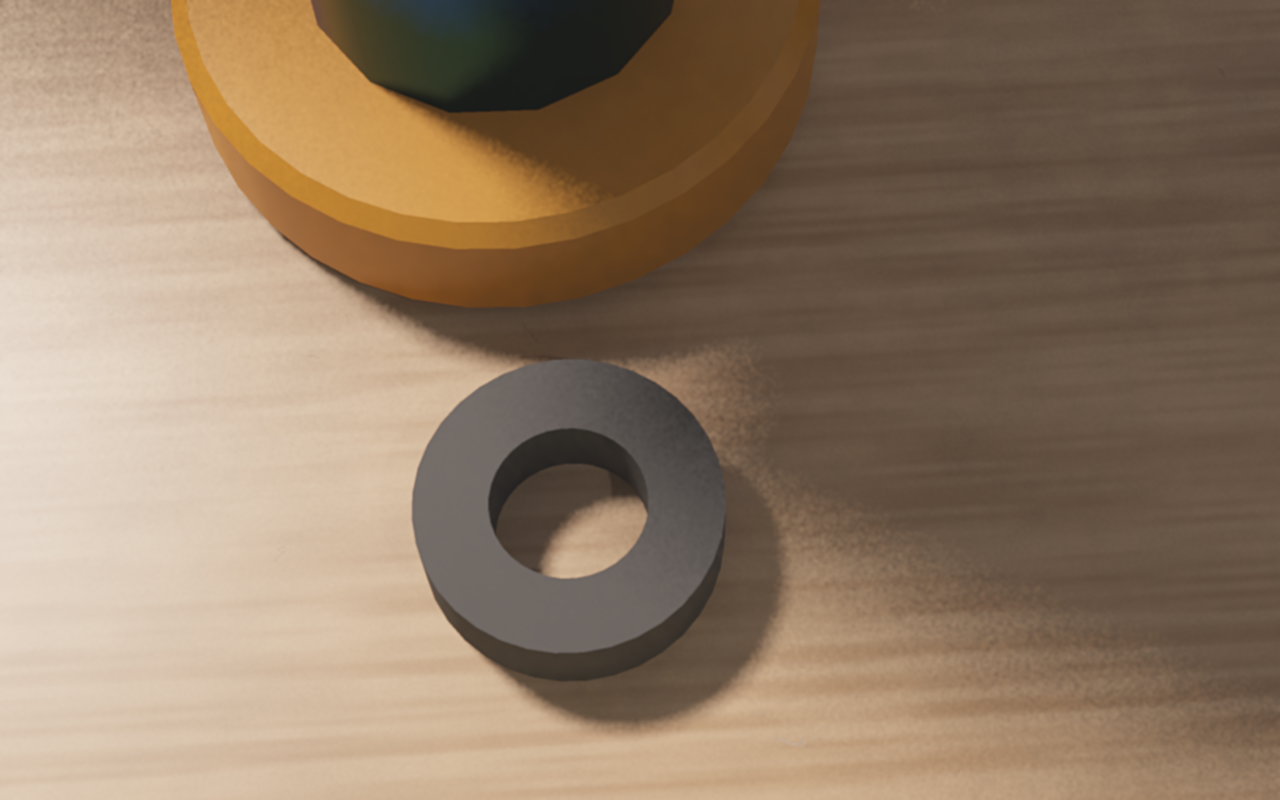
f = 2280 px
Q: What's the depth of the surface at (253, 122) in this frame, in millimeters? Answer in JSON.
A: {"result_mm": 472}
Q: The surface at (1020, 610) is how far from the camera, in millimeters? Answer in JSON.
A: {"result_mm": 462}
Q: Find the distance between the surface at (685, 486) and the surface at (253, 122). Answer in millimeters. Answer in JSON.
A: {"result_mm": 118}
